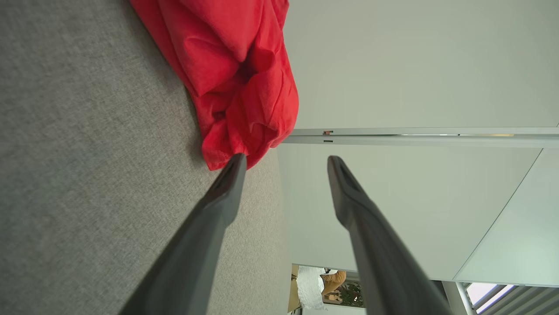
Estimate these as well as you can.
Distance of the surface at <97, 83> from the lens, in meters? Around 0.093 m.
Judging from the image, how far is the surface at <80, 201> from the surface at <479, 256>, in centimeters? Around 130.5 cm.
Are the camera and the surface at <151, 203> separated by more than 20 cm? no
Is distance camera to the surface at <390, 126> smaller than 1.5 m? yes
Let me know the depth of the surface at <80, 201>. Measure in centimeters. Around 8.8 cm.
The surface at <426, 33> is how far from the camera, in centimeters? About 45.5 cm from the camera.
